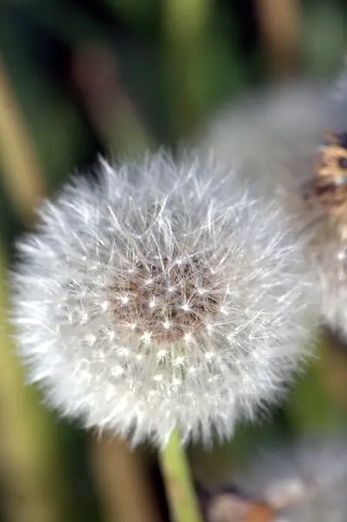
Input: Planning a pinch grasp on the spherical seed ball located at <162, 298>: how wide is it (mm)? Roughly is fine. Just the number.
Output: 44
Input: How far does the spherical seed ball located at <162, 298> lie from the point of view of this shot (mm)? Roughly is fine. Just the number.
Output: 178
Input: Determine the physical width of the brown seed center. Give it in mm. Roughly is fine. Just the number.
Output: 15
Input: So how far away from us is the brown seed center in this picture (mm)? Roughly is fine. Just the number.
Output: 178
